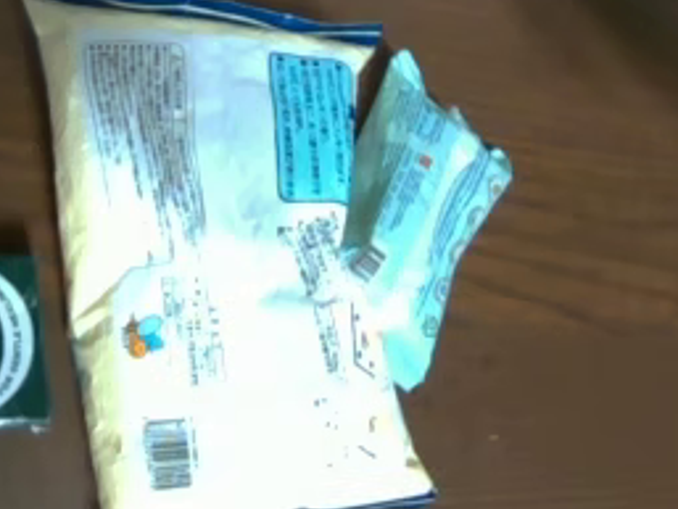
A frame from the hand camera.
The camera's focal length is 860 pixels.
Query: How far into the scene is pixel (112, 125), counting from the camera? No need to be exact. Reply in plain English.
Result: Its depth is about 0.29 m.
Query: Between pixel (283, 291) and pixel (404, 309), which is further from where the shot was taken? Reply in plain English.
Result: It would be pixel (404, 309).
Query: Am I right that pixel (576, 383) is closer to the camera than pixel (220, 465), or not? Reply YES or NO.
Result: NO
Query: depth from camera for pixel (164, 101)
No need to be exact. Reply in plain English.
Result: 0.29 m or so.
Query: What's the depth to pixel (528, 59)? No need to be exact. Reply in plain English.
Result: It's roughly 0.45 m from the lens.
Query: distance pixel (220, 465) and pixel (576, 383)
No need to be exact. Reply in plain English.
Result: 0.20 m or so.
